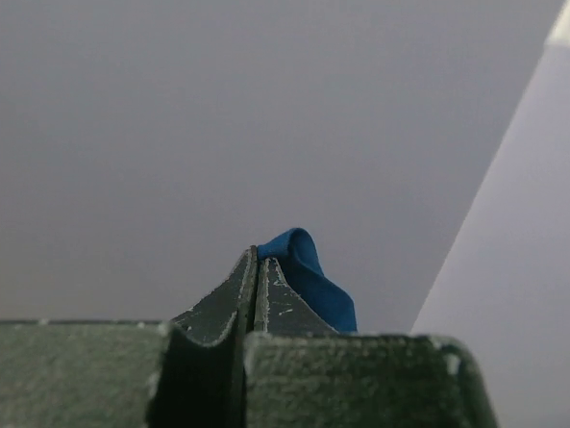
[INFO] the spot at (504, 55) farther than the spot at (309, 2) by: 9.0 in
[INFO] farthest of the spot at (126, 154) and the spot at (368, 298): the spot at (368, 298)
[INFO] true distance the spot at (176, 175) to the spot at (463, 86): 22.1 in
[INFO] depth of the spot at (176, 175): 20.0 in
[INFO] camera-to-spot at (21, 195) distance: 16.7 in
